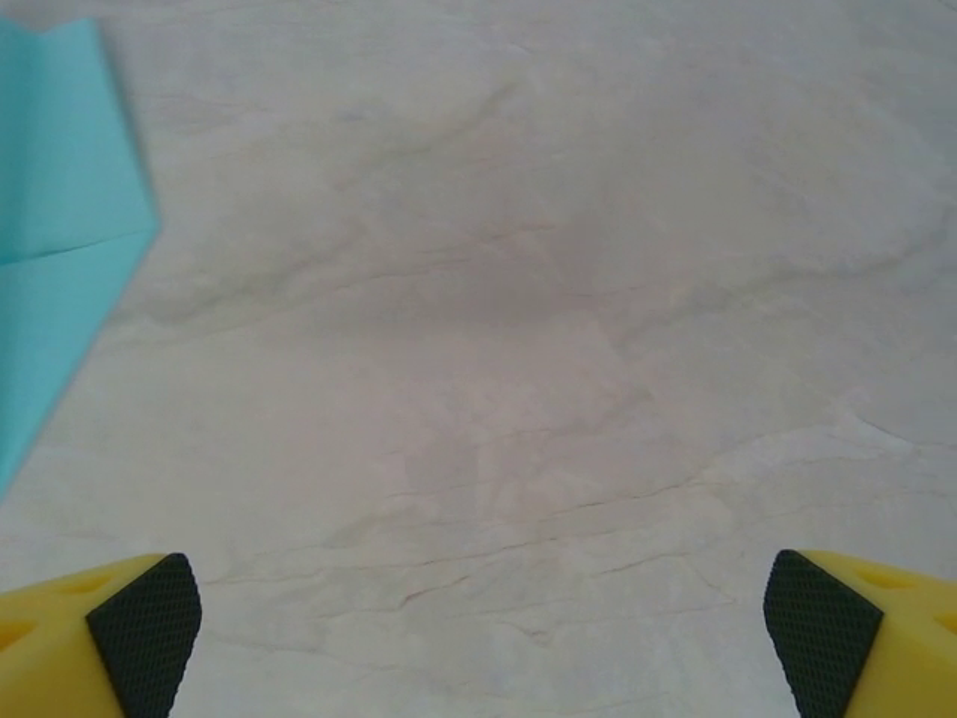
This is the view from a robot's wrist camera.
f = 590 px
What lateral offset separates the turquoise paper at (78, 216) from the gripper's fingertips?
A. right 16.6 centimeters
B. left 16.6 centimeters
B
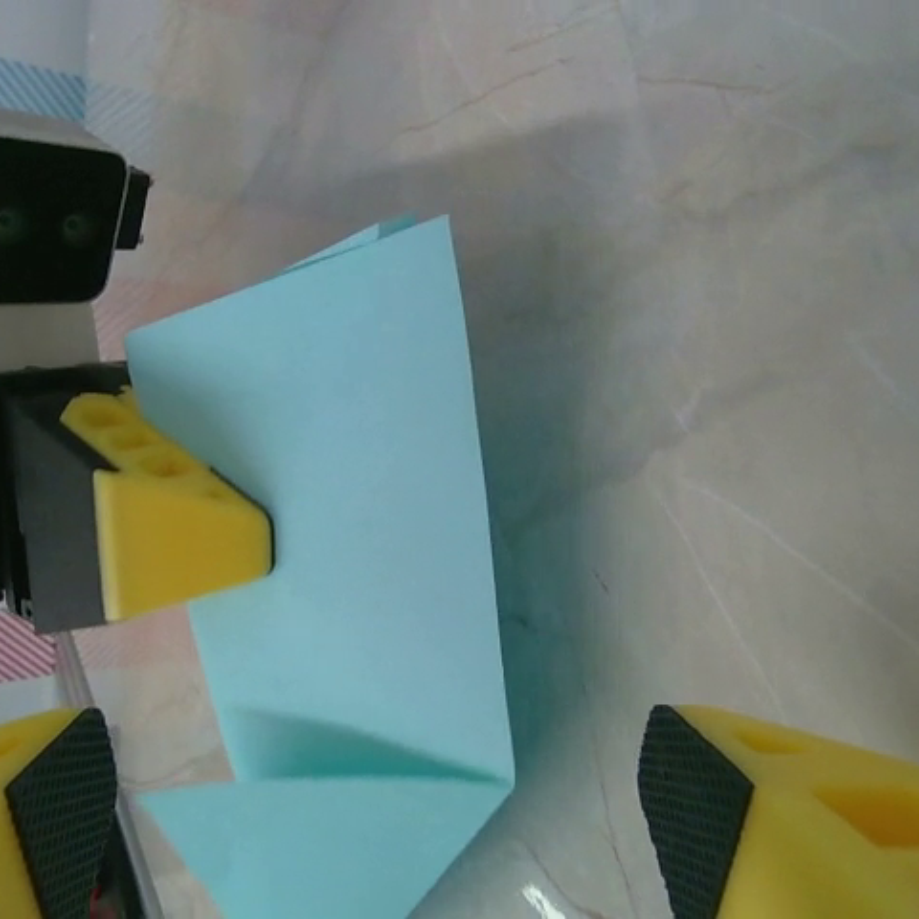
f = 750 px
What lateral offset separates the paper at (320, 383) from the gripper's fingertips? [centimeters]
left 1.0 centimeters
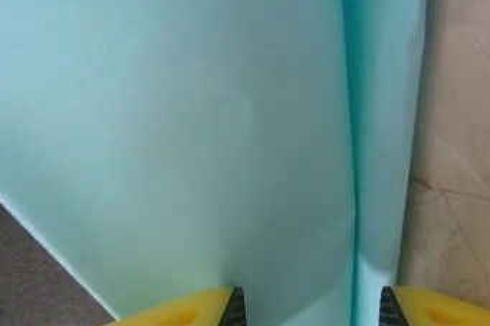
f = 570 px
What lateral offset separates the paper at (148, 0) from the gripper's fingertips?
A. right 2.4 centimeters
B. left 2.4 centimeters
B
